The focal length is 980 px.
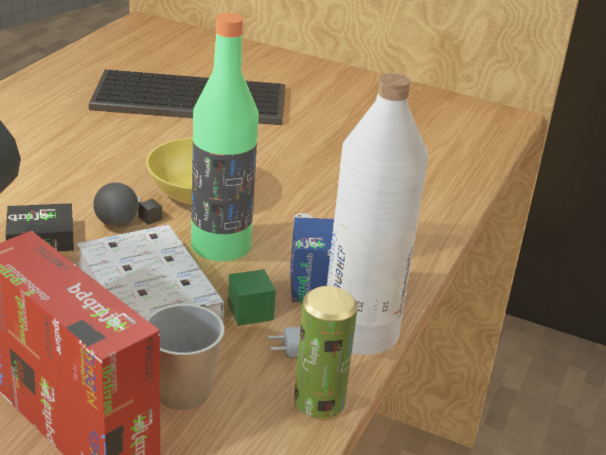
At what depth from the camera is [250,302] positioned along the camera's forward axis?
3.613 ft

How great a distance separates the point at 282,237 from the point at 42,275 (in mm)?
436

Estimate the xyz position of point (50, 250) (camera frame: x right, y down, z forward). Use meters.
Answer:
(-0.237, 0.022, 0.926)

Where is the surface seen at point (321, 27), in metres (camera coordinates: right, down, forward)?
(0.033, -0.356, 1.753)

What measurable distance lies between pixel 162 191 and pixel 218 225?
0.153m

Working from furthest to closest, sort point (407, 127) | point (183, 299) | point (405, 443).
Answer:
point (405, 443), point (183, 299), point (407, 127)

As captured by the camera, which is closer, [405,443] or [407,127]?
[407,127]

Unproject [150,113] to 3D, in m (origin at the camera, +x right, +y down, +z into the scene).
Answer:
(-0.238, -0.177, 1.534)

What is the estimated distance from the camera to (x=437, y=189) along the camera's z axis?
1411mm

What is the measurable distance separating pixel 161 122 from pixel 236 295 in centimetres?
49.9

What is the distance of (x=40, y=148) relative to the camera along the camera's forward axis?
1422mm

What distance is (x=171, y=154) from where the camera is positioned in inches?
53.97

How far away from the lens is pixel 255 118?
1.138 meters

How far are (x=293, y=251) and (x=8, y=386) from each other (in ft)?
1.197

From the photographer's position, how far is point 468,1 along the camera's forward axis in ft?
5.300

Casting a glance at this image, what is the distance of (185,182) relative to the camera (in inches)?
53.71

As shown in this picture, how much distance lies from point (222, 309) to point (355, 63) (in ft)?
2.548

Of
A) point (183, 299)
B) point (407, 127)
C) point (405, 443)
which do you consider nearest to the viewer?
point (407, 127)

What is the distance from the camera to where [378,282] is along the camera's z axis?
1.034m

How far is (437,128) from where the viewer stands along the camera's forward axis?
157.6cm

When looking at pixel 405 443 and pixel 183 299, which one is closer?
pixel 183 299

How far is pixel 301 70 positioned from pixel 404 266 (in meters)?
0.763
